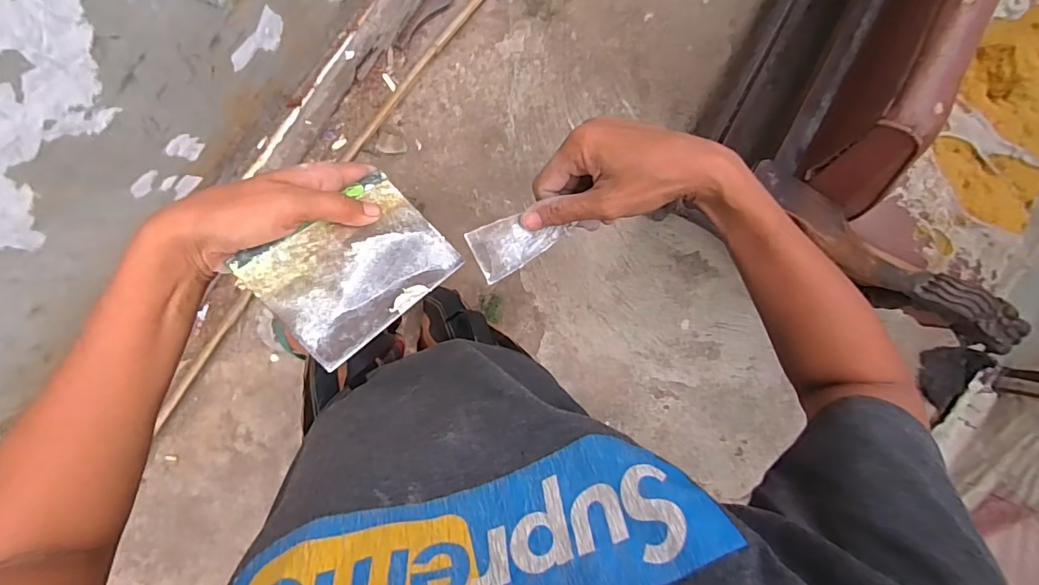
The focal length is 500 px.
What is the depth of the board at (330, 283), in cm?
31.6
